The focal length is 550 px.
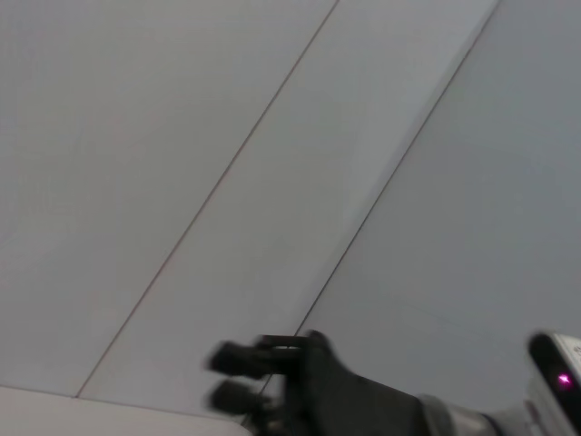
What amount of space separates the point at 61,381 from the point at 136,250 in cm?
14.6

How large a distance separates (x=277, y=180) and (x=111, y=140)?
263 millimetres

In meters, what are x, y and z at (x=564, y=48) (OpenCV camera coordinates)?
(0.460, -0.284, 0.919)

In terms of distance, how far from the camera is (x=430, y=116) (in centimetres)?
97.4

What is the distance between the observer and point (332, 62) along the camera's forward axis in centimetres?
68.4

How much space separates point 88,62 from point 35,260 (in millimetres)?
170

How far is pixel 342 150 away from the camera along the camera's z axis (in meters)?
0.796

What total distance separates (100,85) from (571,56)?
78.5 cm

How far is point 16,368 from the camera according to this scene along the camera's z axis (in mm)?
497

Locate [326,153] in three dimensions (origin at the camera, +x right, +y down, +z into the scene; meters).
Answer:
(0.058, -0.094, 0.764)

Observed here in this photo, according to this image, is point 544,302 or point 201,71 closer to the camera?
point 201,71

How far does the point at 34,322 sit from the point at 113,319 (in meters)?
0.091

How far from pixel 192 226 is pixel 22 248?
0.627ft

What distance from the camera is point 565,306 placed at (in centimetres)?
78.3

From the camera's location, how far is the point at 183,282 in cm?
63.7

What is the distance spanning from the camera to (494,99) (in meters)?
0.936

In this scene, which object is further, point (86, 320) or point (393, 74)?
point (393, 74)

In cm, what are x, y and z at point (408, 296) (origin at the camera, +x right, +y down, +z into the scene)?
(19.6, 12.0, 87.4)

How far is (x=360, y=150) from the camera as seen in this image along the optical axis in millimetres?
840

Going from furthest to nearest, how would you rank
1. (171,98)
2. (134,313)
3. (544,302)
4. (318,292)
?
1. (318,292)
2. (544,302)
3. (134,313)
4. (171,98)

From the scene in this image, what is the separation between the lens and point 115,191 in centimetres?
50.4

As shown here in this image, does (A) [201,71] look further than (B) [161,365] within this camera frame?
No

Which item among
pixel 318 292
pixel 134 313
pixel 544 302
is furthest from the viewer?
pixel 318 292
